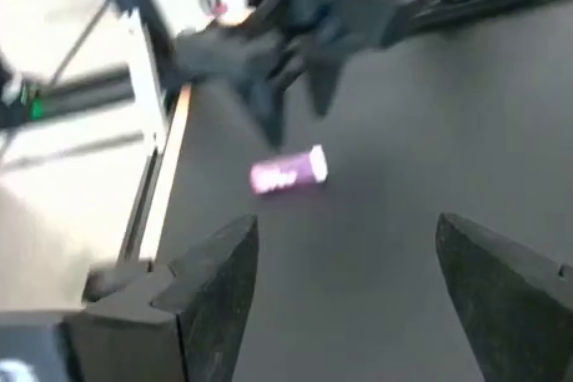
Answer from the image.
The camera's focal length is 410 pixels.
<question>6.1 centimeters: is the pink bottle wider than that? Format: JSON</question>
<answer>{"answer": false}</answer>
<question>How far off is the pink bottle from whoever took this picture in cm? Roughly is fine. Format: JSON</question>
<answer>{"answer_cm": 35}</answer>
<question>What is the longest measurement of the pink bottle in cm? Roughly is fine. Format: JSON</question>
<answer>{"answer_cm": 7}</answer>
